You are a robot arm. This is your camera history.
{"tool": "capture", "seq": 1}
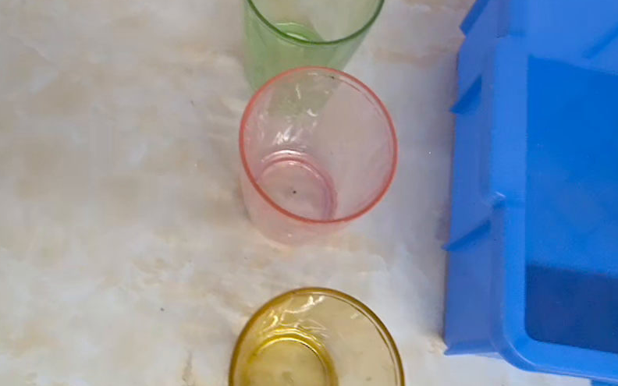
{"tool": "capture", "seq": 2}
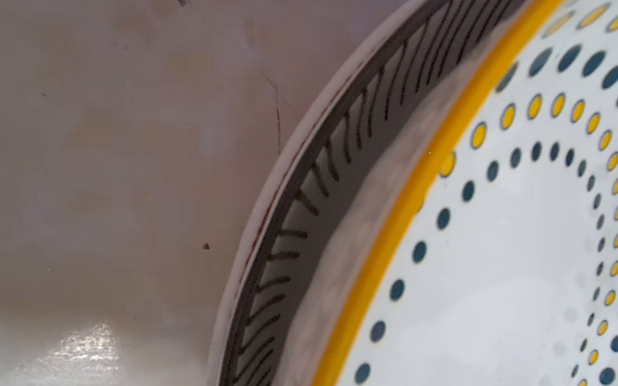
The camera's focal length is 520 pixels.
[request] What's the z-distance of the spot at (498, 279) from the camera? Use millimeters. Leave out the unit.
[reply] 169
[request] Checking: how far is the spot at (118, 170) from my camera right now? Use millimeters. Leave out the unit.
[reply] 131
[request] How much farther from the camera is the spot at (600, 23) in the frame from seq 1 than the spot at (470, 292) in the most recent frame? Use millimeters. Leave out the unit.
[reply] 231
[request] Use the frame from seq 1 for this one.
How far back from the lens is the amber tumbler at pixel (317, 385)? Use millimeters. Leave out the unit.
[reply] 325
